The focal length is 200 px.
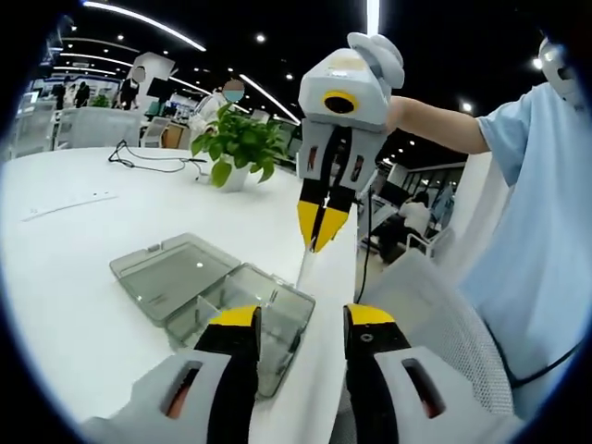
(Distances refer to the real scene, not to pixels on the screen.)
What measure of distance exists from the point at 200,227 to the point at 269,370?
33.0 cm

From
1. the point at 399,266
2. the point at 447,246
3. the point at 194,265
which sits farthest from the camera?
the point at 447,246

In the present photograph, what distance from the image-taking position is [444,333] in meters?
0.17

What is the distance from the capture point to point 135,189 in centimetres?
39.3

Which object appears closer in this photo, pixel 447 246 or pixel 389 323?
pixel 389 323

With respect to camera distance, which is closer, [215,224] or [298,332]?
[298,332]

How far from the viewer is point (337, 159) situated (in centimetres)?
19.2

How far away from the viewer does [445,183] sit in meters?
3.70

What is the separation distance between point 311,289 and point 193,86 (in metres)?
6.16

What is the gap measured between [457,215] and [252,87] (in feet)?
18.48

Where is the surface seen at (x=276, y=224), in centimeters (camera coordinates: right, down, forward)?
(-7.6, 1.0, 60.0)

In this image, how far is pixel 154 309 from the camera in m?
0.15

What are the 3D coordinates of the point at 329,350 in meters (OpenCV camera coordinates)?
(0.042, 0.186, 0.235)

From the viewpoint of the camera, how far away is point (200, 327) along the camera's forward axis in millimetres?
190

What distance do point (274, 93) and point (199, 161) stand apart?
502.7 cm

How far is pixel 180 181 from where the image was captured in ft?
1.92

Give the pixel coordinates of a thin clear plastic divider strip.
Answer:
[303, 268]

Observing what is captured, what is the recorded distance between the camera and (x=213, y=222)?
44.2cm
